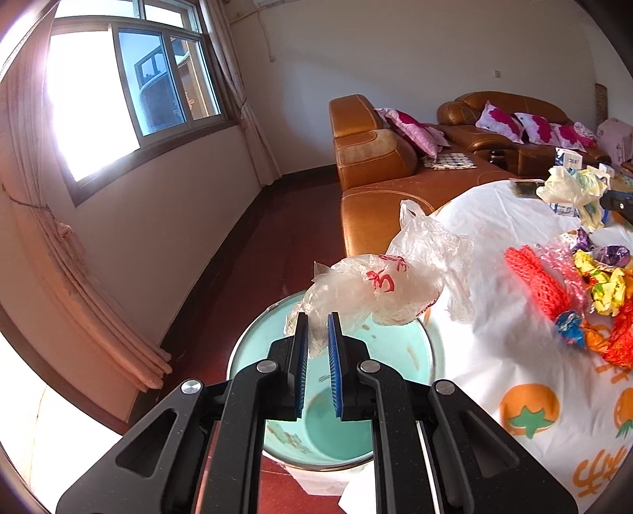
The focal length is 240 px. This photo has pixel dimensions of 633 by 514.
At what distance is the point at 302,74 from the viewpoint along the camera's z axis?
6.575 ft

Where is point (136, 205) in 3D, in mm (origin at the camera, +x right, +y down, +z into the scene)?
(-879, -265, 927)

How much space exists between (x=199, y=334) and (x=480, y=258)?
1264 mm

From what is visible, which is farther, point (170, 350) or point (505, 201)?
point (170, 350)

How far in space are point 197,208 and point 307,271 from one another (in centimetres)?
82.4

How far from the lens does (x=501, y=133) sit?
1.470 meters

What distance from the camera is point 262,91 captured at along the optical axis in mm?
2101

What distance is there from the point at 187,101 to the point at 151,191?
0.909 meters

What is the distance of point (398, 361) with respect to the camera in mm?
304

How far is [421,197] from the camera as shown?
2.994ft

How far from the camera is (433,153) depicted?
4.212ft

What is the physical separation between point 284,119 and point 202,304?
80.47 inches

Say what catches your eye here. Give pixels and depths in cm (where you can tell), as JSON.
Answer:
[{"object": "white tablecloth", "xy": [514, 355], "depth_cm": 14.6}, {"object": "brown leather sofa", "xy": [376, 157], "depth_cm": 111.3}, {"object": "open pale green trash bin", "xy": [395, 347], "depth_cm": 30.2}, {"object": "red net", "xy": [533, 276]}]

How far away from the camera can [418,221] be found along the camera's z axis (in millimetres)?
176

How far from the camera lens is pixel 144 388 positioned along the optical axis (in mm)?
720

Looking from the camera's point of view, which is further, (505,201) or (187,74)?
(187,74)

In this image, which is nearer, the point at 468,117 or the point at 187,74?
the point at 187,74

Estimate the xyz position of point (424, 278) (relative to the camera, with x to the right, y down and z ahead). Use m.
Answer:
(0.071, 0.012, 0.150)
